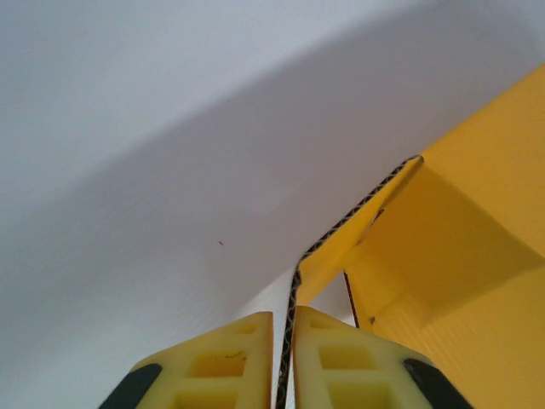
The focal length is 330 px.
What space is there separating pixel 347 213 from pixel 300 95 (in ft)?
0.270

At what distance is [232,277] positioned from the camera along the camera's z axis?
7.49 inches

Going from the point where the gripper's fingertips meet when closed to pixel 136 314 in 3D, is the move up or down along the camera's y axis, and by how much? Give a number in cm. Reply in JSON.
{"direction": "down", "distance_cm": 2.5}

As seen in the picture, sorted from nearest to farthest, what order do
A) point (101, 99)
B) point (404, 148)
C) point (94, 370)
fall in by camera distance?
1. point (94, 370)
2. point (101, 99)
3. point (404, 148)

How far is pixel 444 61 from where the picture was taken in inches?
9.57

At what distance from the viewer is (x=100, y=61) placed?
7.86 inches

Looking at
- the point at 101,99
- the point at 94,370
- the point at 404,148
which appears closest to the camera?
the point at 94,370

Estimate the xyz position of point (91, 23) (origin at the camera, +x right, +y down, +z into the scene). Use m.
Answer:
(-0.110, -0.111, 0.203)

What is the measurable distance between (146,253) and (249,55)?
140 millimetres

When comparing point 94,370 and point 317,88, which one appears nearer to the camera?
point 94,370

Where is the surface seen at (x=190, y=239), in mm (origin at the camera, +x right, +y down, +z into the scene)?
(-45, 20, 190)

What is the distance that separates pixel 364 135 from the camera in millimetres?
221

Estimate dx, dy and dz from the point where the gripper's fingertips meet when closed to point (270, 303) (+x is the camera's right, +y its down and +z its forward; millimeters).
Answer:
(-2, 22, 98)

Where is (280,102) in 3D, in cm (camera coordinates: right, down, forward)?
(0.7, -6.5, 21.5)

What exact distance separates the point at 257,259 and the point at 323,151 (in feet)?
0.262

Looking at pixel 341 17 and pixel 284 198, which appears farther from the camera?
pixel 341 17

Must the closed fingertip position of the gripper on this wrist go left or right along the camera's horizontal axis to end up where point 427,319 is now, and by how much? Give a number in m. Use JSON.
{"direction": "right", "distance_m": 0.088}

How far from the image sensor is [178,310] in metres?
0.182

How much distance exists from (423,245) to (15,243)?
229mm

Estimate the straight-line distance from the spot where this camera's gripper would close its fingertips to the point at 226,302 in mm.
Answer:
100

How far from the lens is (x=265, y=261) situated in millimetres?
195

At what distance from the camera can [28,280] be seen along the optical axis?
0.173 m

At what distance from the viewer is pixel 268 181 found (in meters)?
0.204

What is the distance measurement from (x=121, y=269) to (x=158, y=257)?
0.067 ft

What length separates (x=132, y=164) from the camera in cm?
19.2

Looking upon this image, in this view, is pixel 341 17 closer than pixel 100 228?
No
